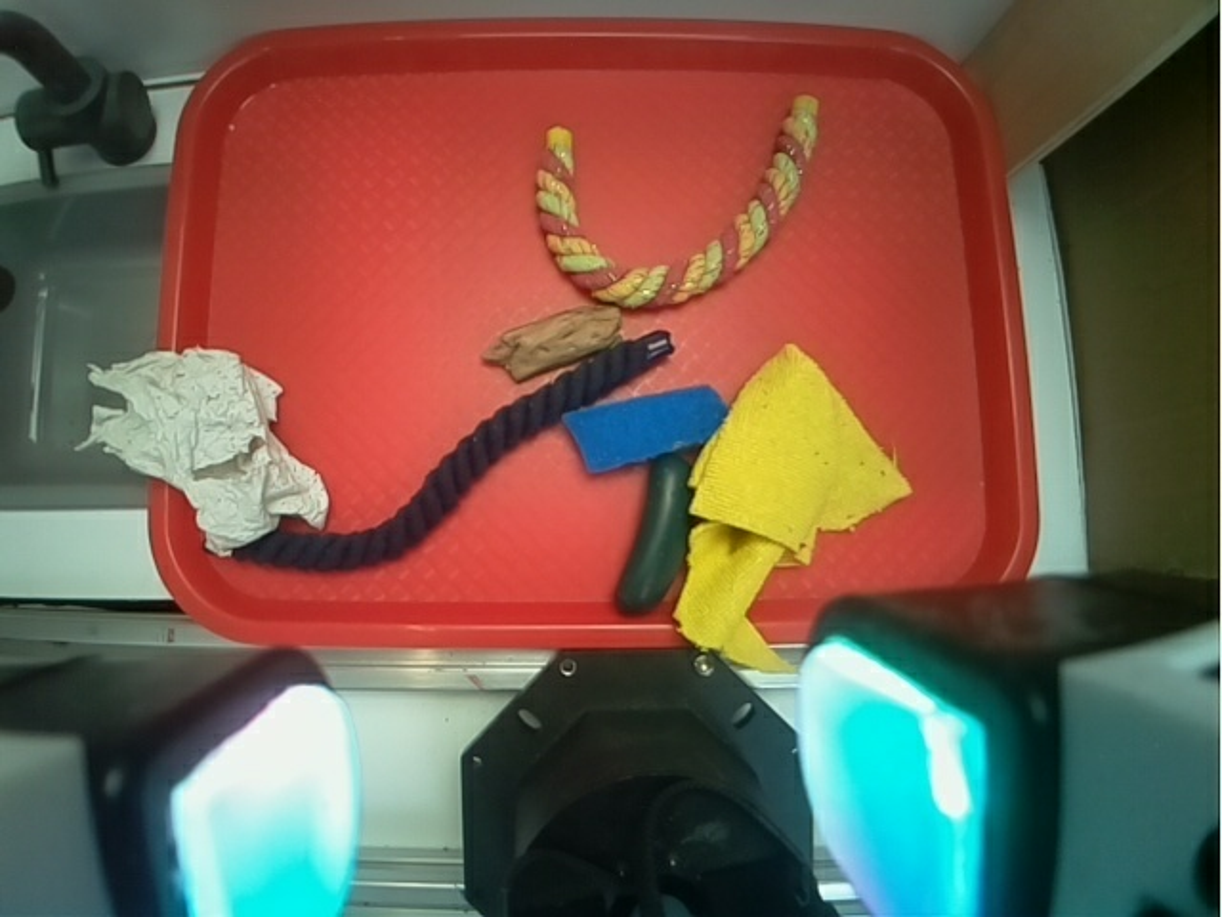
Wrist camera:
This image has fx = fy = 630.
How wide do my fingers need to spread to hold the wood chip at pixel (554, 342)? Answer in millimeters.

23 mm

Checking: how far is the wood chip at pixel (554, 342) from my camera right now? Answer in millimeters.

286 mm

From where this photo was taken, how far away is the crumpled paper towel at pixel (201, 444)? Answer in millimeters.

263 mm

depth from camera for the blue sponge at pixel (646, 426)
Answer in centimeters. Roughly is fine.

28 cm

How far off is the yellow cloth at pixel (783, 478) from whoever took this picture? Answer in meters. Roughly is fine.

0.26 m

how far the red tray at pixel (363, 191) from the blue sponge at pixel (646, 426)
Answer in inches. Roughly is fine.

7 in

